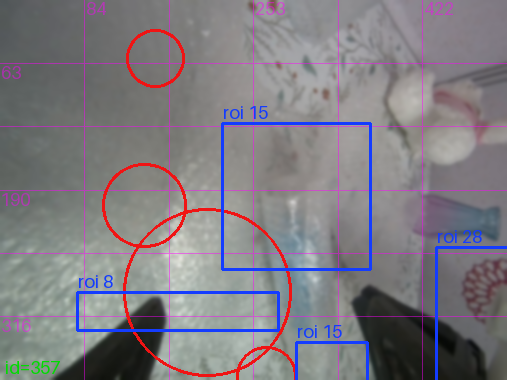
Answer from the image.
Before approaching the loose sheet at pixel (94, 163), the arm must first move 12 cm left and 3 cm up.
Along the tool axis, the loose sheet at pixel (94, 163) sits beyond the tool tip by 8 cm.
